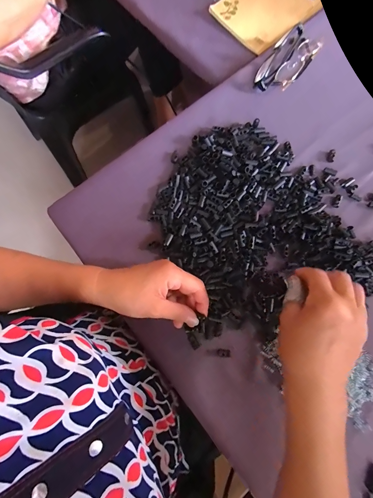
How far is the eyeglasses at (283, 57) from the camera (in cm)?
41.7
